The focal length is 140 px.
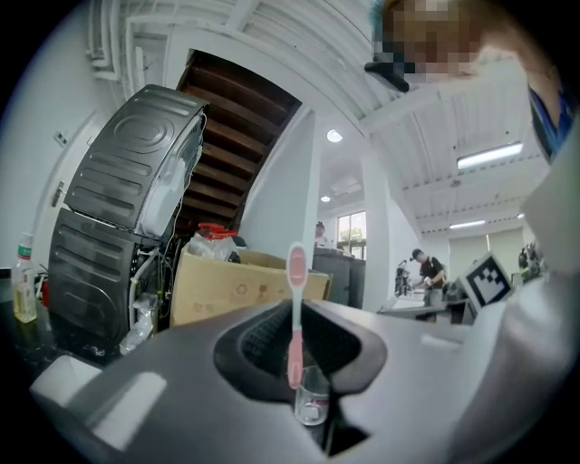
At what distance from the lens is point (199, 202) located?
1.788 m

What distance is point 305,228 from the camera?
831mm

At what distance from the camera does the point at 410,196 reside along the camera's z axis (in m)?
2.509

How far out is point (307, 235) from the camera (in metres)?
0.832

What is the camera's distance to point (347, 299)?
1.150 meters

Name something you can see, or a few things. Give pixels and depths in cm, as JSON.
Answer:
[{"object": "pink toothbrush", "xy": [296, 318], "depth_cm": 10.0}]

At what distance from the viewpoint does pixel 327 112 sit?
1.142 metres

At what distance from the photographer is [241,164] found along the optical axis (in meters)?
1.560

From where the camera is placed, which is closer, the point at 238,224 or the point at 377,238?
the point at 377,238

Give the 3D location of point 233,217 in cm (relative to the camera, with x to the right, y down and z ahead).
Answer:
(-95.4, -21.9, 209.0)

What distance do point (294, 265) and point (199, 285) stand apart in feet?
1.053

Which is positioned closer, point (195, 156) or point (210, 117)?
point (195, 156)

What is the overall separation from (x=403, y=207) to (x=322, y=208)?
217.9 centimetres

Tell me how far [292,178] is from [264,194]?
0.640 metres

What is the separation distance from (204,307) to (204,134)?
5.765ft

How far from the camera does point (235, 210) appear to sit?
207.3 cm

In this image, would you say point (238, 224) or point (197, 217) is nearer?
point (197, 217)

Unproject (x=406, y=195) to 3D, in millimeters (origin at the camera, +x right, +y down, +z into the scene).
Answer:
(2574, -823, 2524)
